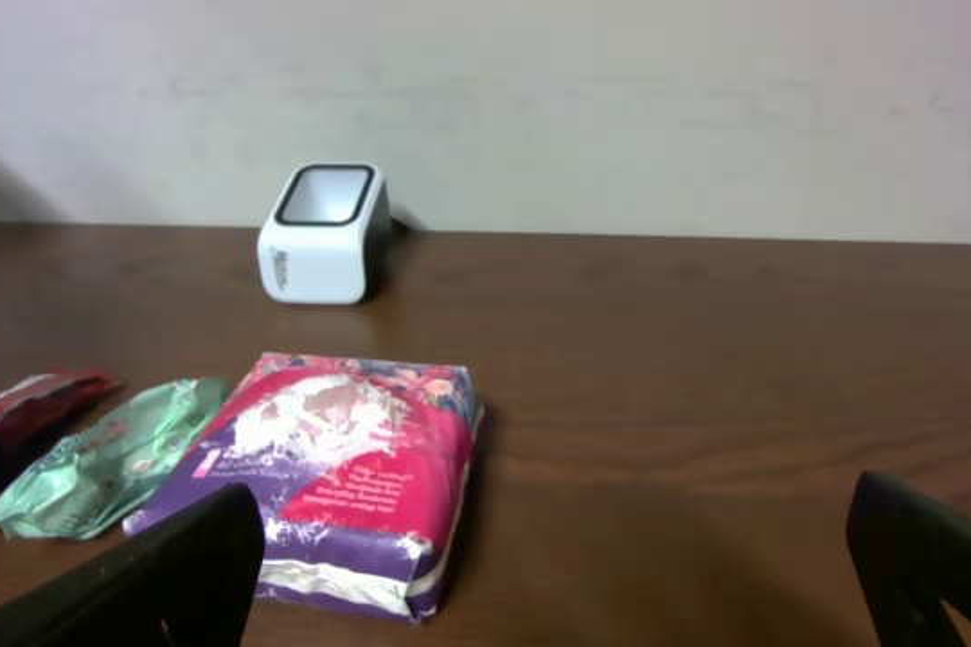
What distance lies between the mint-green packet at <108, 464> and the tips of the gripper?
29.7 centimetres
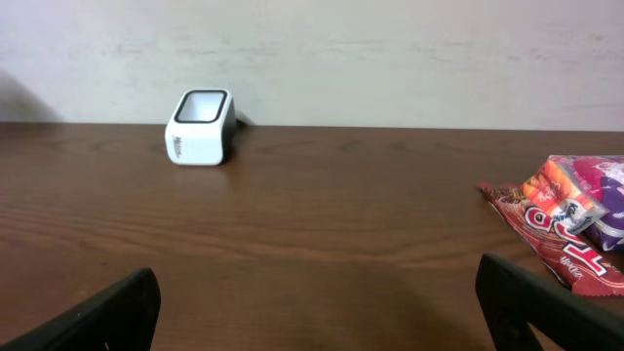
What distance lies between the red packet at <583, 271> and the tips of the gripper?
30.8 centimetres
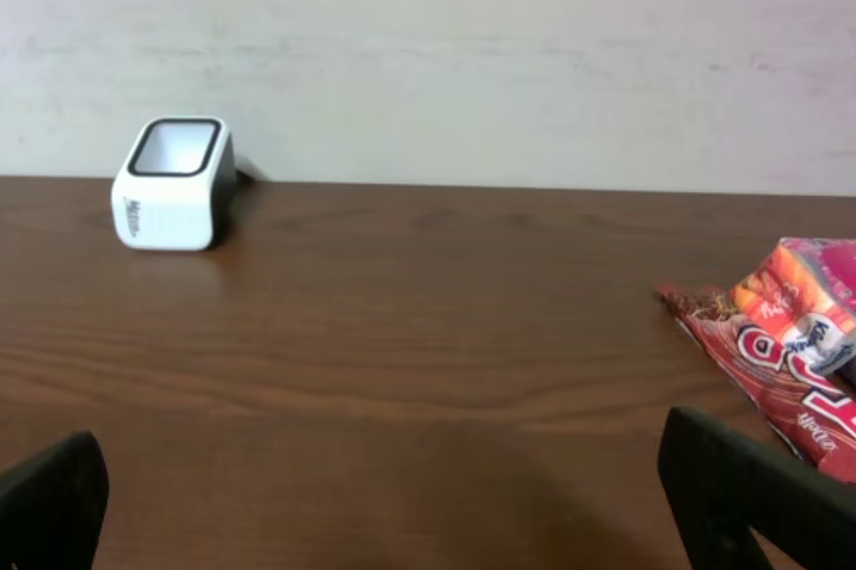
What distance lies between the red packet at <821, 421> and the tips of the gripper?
31.0 centimetres
